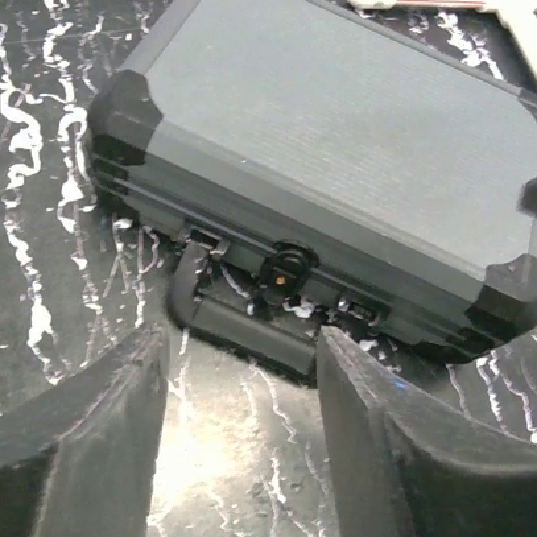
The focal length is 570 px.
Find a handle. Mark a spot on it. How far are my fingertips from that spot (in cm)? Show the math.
Where the fingertips would meet: at (240, 336), depth ≈ 14.9 cm
Handle: at (219, 322), depth ≈ 39.6 cm
Forward = object depth - fingertip depth = 39.6 - 14.9 = 24.7 cm
Right of the fingertips ≈ -1.8 cm
Down from the fingertips ≈ 2.0 cm
Distance = √(forward² + right² + down²) = √(24.7² + (-1.8)² + 2.0²) = 24.8 cm
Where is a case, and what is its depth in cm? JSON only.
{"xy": [304, 144], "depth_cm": 37.5}
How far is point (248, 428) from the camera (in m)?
0.39
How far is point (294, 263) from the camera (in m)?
0.38
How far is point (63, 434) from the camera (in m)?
0.08
